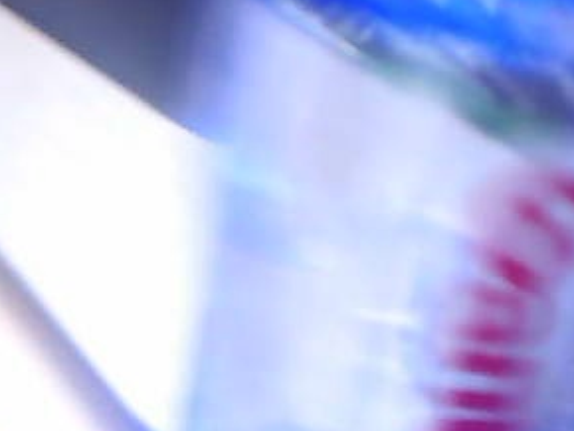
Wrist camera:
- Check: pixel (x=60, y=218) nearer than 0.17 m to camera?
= Nope
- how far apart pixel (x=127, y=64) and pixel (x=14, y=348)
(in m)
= 0.083
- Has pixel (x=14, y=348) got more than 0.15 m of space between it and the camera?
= Yep
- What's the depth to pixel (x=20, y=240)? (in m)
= 0.261
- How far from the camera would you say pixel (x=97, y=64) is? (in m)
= 0.251
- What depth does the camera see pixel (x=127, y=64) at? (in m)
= 0.244
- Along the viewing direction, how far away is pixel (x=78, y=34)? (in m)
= 0.256
